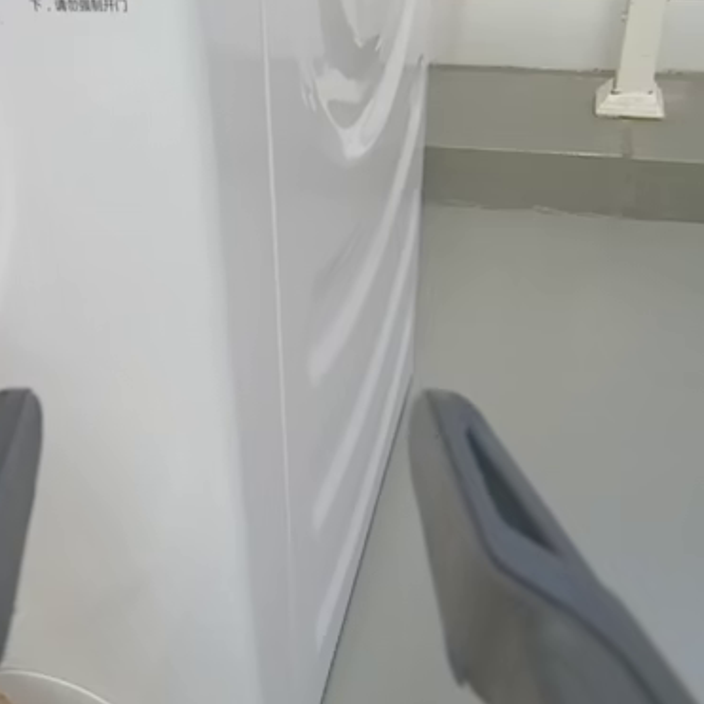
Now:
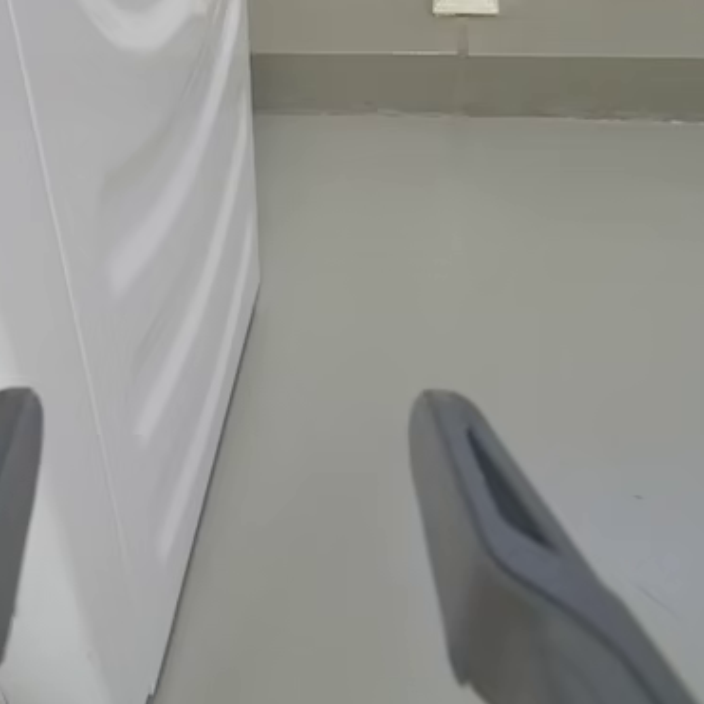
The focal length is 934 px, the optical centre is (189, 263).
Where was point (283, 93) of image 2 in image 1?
[442, 185]
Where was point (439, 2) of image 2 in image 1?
[602, 103]
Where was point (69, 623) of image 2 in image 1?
[246, 698]
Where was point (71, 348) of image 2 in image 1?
[275, 429]
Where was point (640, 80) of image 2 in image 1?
out of view
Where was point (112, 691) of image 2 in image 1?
out of view
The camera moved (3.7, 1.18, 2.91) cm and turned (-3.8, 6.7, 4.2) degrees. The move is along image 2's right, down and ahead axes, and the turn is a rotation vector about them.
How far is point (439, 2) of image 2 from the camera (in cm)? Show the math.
Match in image 1: (602, 103)
Lens distortion: small
With the camera's turn undone = (602, 103) rotated by (3.8, -6.7, -4.2) degrees = (468, 21)
Disparity in x = 468 − 439 = 29 px
Pixels from centre = 468 − 189 = 279 px
Depth = (focal length × move right − pixels from centre × move ahead) ÷ disparity = (934 × 3.7 − 279 × 2.91) ÷ 29 = (3455.8 − 811.89) ÷ 29 = 2643.91 ÷ 29 = 91.2 cm
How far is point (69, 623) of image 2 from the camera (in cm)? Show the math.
Match in image 1: (246, 698)
Lens distortion: small
With the camera's turn undone = (246, 698) rotated by (3.8, -6.7, -4.2) degrees = (165, 623)
Disparity in x = 165 − 69 = 96 px
Pixels from centre = 165 − 189 = -24 px
Depth = (focal length × move right − pixels from centre × move ahead) ÷ disparity = (934 × 3.7 − (-24) × 2.91) ÷ 96 = (3455.8 − (-69.84)) ÷ 96 = 3525.64 ÷ 96 = 36.7 cm
